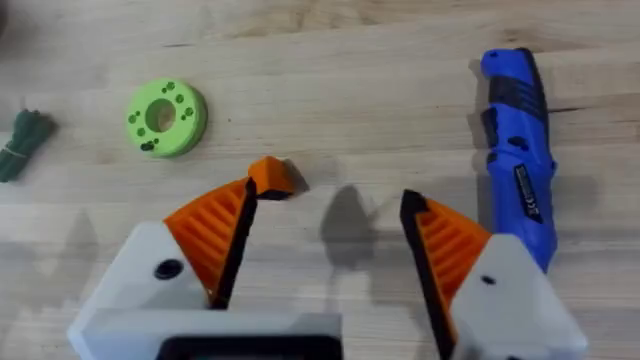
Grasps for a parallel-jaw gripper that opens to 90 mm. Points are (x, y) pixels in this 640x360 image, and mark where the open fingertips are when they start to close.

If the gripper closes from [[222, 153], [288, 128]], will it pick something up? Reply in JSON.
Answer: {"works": false, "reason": "misses"}

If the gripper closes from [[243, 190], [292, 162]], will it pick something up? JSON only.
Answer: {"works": true}

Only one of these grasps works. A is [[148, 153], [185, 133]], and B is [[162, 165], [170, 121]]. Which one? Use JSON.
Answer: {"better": "B", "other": "finger_hits_object"}

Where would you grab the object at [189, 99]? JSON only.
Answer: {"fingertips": [[167, 75], [168, 120]]}

